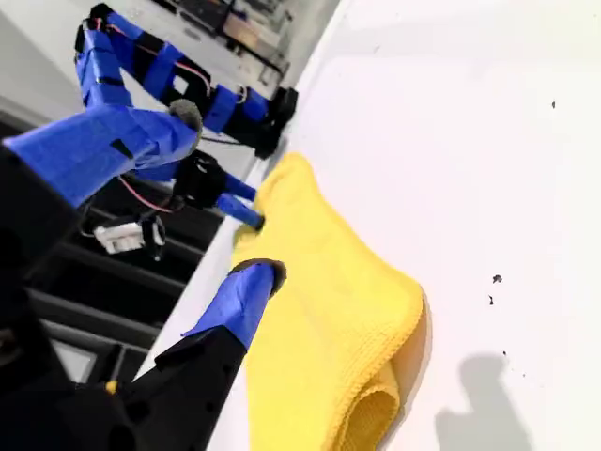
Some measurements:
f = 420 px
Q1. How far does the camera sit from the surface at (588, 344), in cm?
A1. Looks like 12.2 cm.

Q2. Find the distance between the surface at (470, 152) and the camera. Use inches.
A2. Close to 7.9 in.

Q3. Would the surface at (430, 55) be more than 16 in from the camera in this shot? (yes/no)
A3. No.

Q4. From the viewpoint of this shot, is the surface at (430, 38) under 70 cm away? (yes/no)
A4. Yes.

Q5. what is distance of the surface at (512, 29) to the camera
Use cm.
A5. It's about 21.2 cm away.

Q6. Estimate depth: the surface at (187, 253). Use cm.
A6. I'd say 151.7 cm.

